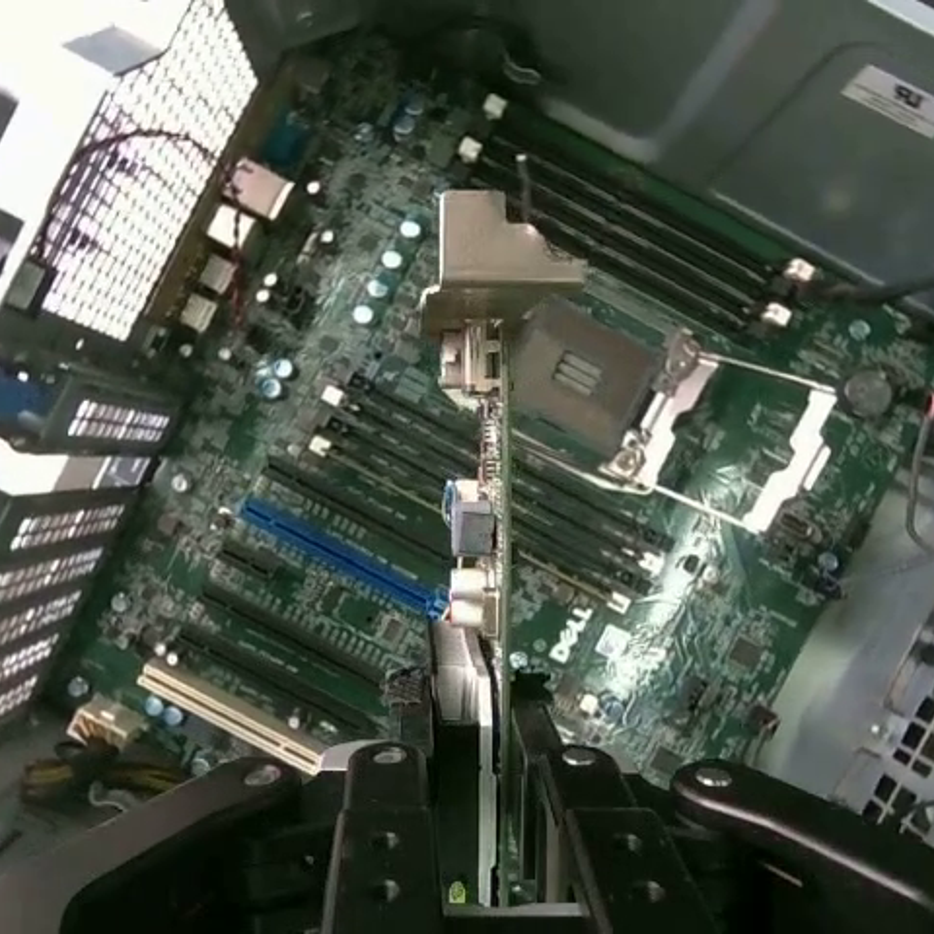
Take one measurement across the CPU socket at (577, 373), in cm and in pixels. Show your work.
Actual size ≈ 4.7 cm
Edges: (551, 421), (605, 326)
Apparent size = √((605 − 551)² + (421 − 326)²) = 109 px
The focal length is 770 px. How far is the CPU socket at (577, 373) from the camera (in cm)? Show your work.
Distance from the camera = focal length × actual size ÷ apparent size = 770 × 4.7 ÷ 109 = 33.2 cm
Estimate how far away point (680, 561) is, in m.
0.331
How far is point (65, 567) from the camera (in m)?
0.291
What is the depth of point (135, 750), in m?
0.325
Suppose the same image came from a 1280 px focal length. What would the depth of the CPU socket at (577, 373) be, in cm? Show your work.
Distance from the camera = focal length × actual size ÷ apparent size = 1280 × 4.7 ÷ 109 = 55.2 cm
